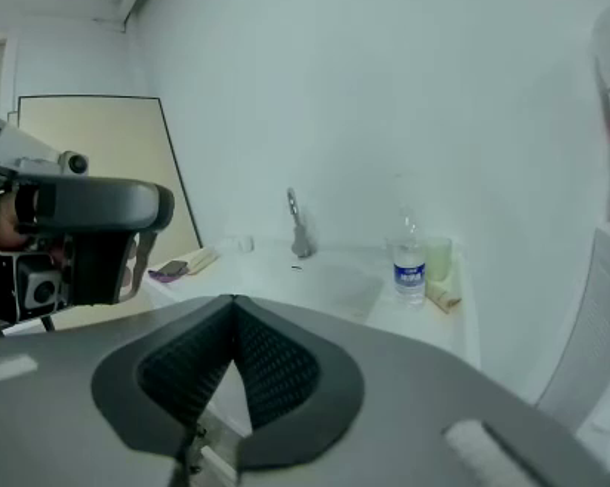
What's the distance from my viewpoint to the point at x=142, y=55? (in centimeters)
99.5
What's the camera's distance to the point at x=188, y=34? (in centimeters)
76.5
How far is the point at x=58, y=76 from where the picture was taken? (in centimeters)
61.3
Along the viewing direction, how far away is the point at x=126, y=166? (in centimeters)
94.4
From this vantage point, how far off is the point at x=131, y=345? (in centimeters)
5.6
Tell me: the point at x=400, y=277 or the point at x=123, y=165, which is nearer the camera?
point at x=400, y=277
